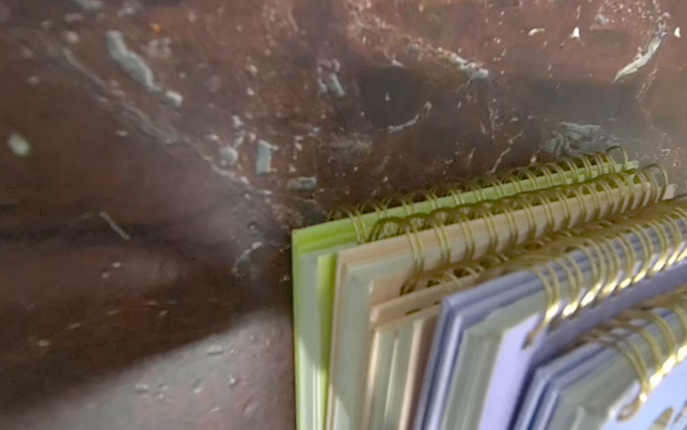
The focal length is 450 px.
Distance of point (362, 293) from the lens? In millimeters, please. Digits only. 94
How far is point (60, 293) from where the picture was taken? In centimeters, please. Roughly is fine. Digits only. 9
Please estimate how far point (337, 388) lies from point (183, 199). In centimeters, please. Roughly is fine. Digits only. 5
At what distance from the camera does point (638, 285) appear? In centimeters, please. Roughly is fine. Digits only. 10
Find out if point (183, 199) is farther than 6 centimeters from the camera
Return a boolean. true
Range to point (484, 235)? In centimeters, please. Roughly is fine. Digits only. 11
